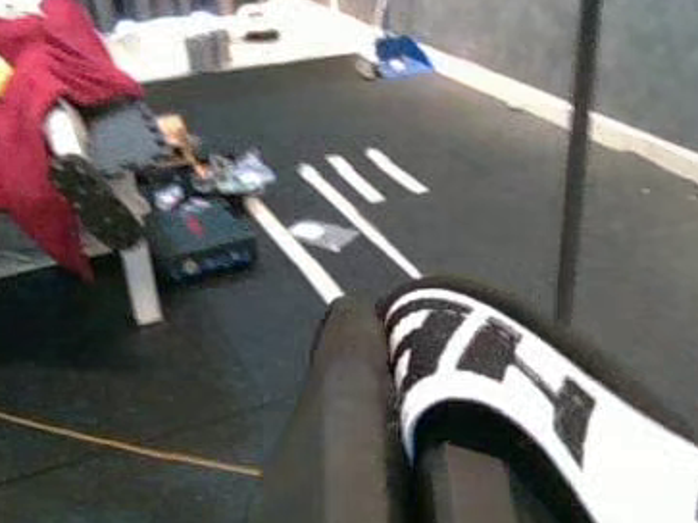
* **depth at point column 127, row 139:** 4.3 ft
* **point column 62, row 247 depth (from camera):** 3.9 ft
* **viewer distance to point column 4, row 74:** 4.3 ft
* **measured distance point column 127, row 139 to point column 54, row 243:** 0.7 ft
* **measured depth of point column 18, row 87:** 4.1 ft
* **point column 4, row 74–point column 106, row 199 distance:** 1.3 ft
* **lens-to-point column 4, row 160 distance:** 3.9 ft
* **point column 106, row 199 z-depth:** 3.7 ft
